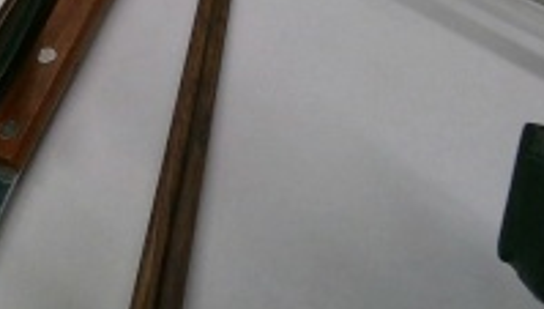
### Checking: how far is the spot at [225, 45] from my camera right now? [cm] Tell me briefly.
I'd say 18.3 cm.

### is the spot at [496, 302] behind the spot at [173, 23] depth-wise
Answer yes or no.
No

### Taking 30 cm as the threshold, is the spot at [307, 288] beyond it from the camera? Answer yes or no.
No

### How far into the scene is the brown chopsticks at [179, 162], counting from the camera? [cm] Tell me briefly.
Depth: 15.5 cm.

### How much distance lies between the spot at [173, 23] and the knife at [28, 94], point to point? [cm] Tell me briefly.
It's about 5.4 cm.

